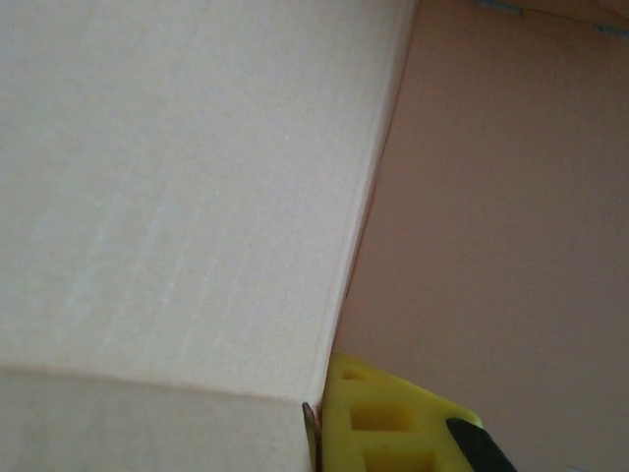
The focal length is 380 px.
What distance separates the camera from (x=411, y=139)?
0.116 m

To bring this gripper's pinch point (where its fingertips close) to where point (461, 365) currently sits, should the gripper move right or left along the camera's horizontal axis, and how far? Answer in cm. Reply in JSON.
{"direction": "right", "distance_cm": 3.6}

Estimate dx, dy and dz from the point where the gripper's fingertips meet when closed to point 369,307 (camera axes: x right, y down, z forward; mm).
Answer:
(13, -15, 7)

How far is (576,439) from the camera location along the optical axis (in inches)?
3.60

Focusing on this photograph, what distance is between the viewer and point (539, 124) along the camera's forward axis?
0.118 metres

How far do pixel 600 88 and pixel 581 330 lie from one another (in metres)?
0.079

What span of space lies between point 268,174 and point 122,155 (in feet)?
0.083

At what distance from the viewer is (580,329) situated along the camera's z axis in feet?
0.326

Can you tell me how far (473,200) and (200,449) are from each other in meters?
0.094

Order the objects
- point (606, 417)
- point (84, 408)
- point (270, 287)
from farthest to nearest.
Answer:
point (606, 417), point (270, 287), point (84, 408)

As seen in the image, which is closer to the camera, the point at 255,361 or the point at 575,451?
the point at 255,361

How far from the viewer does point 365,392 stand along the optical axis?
71 millimetres

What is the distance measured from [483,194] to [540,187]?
0.017m

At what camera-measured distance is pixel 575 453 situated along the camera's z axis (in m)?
0.090

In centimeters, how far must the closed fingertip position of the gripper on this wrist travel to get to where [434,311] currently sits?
3.5

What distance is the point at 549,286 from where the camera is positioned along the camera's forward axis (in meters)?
0.103

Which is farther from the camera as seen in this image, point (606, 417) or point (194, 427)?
point (606, 417)

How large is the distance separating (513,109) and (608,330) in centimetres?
6.9

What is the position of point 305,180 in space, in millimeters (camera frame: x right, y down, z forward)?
(-2, -11, 78)

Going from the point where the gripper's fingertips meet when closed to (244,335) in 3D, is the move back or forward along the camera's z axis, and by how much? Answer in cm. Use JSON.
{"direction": "back", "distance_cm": 2.8}

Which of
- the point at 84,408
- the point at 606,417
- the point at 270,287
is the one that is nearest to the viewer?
the point at 84,408

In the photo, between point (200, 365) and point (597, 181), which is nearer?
point (200, 365)

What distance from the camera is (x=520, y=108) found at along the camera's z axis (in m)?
0.119

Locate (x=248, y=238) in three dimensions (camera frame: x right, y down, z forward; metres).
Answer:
(-0.012, 0.001, 0.067)

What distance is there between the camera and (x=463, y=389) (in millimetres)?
95

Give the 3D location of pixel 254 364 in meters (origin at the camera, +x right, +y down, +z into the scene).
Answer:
(-0.010, 0.022, 0.066)

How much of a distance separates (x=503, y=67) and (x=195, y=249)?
4.62 inches
